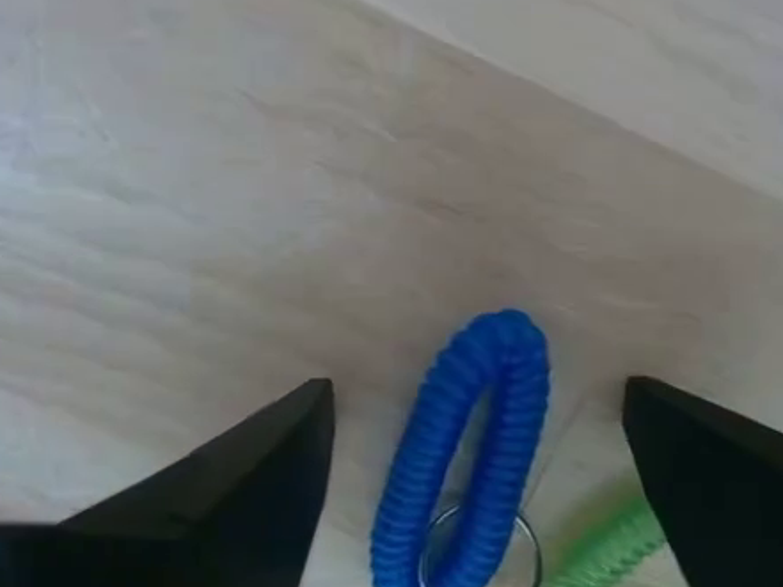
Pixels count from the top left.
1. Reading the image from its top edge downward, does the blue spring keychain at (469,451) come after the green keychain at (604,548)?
no
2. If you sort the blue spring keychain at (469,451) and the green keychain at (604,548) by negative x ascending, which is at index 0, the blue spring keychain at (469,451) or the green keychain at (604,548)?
the green keychain
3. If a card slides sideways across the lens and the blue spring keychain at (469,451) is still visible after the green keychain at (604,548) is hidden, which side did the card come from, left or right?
right
